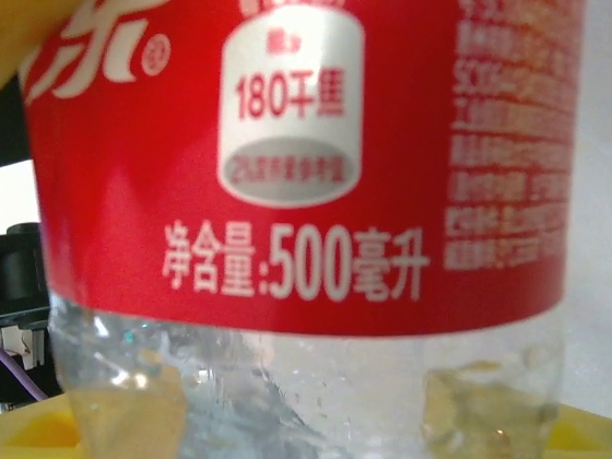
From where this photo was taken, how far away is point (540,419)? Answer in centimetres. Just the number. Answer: 7.1
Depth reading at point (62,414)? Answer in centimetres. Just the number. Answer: 7.0
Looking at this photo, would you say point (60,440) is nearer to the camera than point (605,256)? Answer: Yep
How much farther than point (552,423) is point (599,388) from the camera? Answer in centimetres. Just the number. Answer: 6.9
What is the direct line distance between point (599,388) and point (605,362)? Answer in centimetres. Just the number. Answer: 0.9
